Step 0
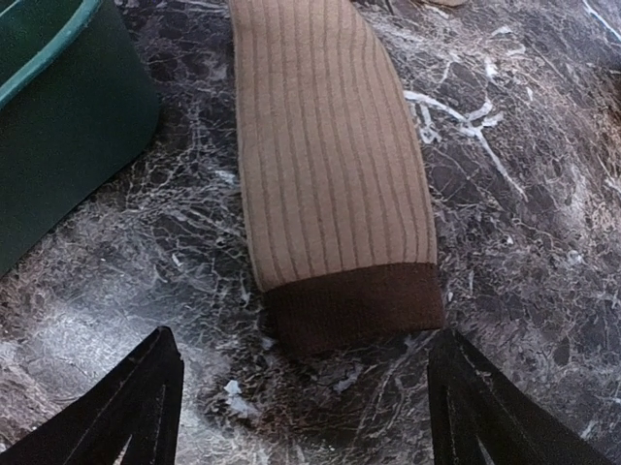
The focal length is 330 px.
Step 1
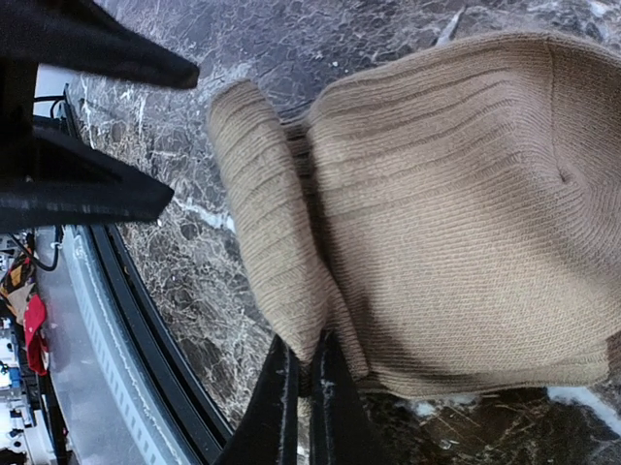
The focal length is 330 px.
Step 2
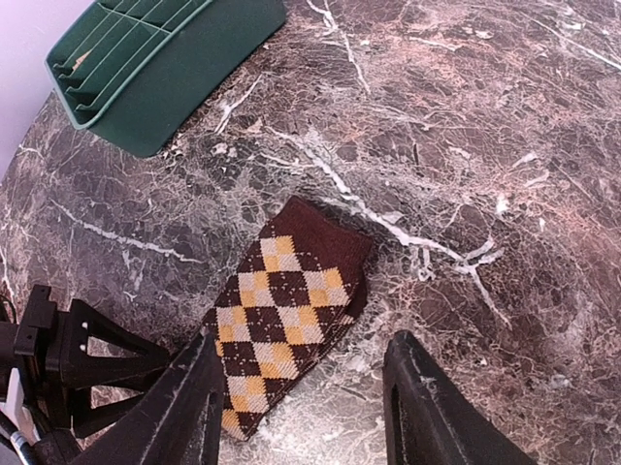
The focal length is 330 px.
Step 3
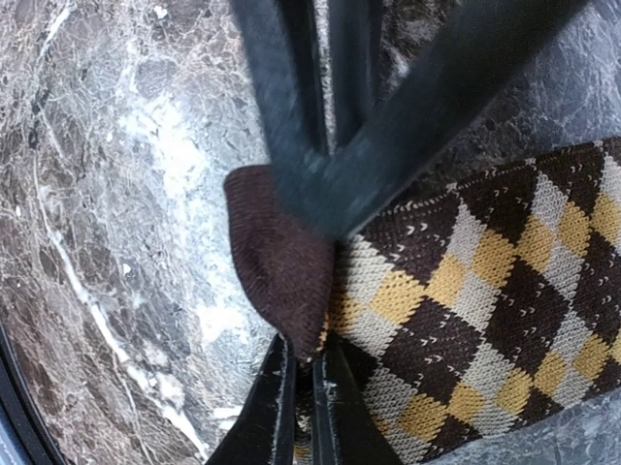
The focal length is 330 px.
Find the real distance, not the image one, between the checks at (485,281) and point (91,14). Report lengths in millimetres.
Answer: 179
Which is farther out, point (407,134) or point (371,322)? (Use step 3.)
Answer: point (371,322)
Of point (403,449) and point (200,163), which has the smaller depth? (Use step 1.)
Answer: point (403,449)
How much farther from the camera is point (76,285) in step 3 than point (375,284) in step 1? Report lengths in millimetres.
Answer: 25
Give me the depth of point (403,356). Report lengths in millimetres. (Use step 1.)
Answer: 77
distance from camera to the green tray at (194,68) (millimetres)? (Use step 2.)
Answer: 259
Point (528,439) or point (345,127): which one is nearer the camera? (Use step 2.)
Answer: point (528,439)
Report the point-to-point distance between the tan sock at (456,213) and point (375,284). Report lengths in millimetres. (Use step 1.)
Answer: 27
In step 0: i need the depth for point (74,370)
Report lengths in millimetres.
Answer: 119
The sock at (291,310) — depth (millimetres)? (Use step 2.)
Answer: 201
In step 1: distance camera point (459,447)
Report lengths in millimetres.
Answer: 72
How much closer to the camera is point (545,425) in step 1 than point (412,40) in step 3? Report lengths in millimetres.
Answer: 28
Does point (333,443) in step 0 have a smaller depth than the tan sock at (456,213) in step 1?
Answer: No
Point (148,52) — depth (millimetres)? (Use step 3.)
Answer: 100
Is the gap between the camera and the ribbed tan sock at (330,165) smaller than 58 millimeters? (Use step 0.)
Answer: No
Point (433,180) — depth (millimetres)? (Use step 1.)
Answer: 73
